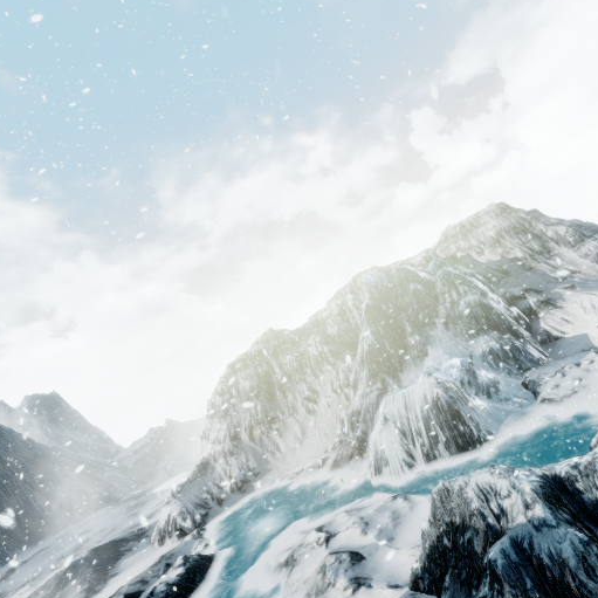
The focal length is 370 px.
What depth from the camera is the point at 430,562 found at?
4506 mm

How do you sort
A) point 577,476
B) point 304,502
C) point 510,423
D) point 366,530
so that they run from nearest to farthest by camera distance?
1. point 577,476
2. point 366,530
3. point 510,423
4. point 304,502

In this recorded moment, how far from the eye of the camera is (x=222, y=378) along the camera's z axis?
17.8m

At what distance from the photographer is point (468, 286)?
44.9 ft

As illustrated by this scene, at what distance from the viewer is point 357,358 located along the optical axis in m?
14.5

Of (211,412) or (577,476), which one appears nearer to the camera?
(577,476)

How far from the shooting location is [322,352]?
17.1 meters

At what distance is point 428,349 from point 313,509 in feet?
20.1

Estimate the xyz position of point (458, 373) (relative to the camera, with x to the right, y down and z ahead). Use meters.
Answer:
(4.35, 2.04, 10.24)

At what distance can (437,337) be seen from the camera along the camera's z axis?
13.0m

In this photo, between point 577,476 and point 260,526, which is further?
point 260,526

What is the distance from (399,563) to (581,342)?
8207 mm

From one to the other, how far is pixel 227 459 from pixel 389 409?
783cm

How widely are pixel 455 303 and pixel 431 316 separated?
101cm

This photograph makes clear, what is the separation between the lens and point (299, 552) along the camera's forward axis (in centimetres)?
695

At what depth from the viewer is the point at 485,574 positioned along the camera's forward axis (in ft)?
12.5

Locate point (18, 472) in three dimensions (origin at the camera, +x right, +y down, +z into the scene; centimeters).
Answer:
(-2040, 1258, 2818)

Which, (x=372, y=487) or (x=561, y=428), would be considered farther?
(x=372, y=487)

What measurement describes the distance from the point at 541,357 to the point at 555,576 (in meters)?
8.81

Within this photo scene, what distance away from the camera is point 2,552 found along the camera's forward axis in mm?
23380

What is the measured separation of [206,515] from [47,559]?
13134 mm

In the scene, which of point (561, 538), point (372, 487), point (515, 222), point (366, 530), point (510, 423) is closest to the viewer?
point (561, 538)

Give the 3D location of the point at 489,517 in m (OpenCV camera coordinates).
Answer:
(2.00, 2.28, 3.98)
